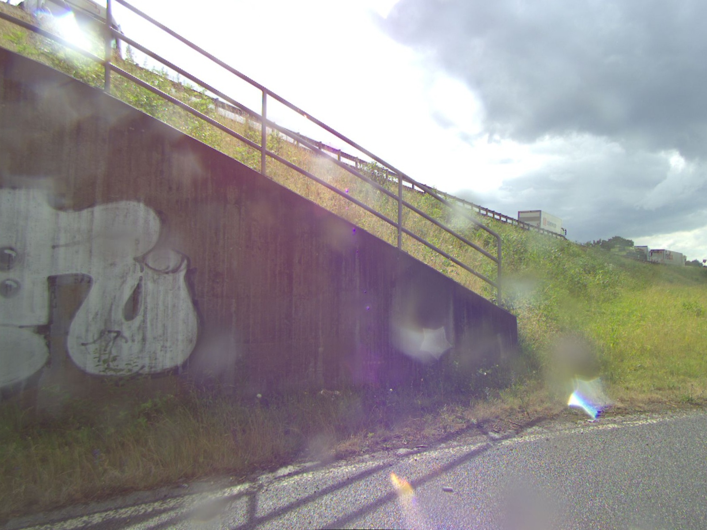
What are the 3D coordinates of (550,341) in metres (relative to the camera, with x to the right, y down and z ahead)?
(3.70, 1.38, 8.08)

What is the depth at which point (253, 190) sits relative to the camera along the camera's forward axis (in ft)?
18.5

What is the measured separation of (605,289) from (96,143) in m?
20.1

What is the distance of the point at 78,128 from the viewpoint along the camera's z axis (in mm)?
4732

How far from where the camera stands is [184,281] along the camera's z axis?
17.1 feet

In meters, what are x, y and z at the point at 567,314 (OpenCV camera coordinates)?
(4.78, 1.06, 9.62)

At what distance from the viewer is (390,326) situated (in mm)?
6304

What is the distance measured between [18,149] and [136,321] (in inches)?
80.1

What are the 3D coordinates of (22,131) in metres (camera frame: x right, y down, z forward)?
(-3.39, -1.32, 4.53)

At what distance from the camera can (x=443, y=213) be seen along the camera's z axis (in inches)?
756

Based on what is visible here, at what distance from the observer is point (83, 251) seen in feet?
15.5

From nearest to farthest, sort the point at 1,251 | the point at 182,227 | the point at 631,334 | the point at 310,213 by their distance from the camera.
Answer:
the point at 1,251 → the point at 182,227 → the point at 310,213 → the point at 631,334

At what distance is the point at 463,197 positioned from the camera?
3107 cm

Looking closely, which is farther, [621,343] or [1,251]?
[621,343]

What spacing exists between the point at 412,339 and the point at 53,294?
4452 mm

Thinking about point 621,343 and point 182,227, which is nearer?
point 182,227

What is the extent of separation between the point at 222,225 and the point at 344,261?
5.61 feet

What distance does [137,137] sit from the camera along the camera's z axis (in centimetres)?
505

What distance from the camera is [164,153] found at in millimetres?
5172

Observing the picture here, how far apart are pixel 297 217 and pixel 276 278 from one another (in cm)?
84

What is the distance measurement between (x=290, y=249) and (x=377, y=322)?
1.60 meters

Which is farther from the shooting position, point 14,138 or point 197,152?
point 197,152

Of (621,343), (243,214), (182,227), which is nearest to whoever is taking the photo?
(182,227)
